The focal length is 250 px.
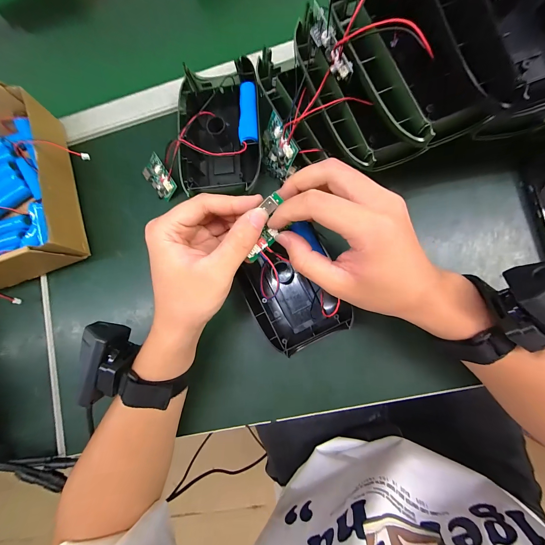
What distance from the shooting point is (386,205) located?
16.2 cm

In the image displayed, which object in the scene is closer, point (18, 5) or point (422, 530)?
point (422, 530)

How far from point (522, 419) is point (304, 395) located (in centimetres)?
20.0

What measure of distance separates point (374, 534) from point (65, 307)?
1.351ft

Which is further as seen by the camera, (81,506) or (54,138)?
(54,138)

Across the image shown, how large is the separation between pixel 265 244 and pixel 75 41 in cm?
96.7

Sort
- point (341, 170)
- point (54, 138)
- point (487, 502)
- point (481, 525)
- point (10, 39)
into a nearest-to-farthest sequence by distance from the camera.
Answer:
point (341, 170), point (481, 525), point (487, 502), point (54, 138), point (10, 39)

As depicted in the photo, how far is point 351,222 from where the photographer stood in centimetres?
15.4

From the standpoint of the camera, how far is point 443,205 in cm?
26.8

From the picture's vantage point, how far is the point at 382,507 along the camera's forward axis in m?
0.228

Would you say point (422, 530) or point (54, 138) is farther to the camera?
point (54, 138)

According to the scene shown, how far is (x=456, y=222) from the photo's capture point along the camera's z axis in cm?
26.6

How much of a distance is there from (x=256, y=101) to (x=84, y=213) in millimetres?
264

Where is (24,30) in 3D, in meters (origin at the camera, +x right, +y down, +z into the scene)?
(-0.646, -0.629, 0.650)

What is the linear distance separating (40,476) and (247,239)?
37.7 centimetres

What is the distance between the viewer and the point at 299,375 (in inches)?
11.64

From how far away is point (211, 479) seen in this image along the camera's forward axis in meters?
0.779

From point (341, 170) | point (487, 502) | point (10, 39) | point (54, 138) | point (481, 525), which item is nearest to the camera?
point (341, 170)

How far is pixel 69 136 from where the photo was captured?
1.117 ft

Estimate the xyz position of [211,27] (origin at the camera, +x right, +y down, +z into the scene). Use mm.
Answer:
(-159, -633, 645)

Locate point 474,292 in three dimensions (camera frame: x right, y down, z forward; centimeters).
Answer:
(15.9, 1.6, 19.6)

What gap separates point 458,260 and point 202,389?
0.315 m

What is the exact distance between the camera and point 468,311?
0.188m
